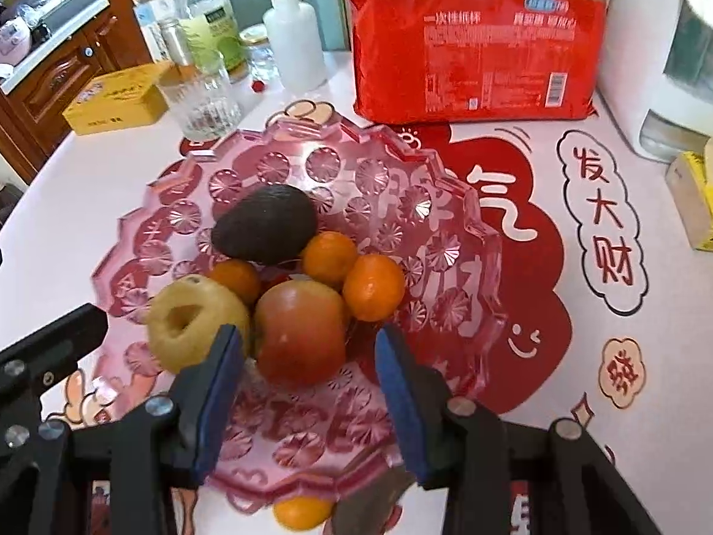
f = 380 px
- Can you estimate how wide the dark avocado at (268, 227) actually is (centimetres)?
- 6.8 centimetres or so.
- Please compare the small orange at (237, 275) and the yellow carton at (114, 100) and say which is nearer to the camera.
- The small orange is closer to the camera.
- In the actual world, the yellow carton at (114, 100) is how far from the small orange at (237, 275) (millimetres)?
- Roughly 366 millimetres in a straight line.
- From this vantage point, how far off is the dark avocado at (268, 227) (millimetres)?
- It's about 261 millimetres away.
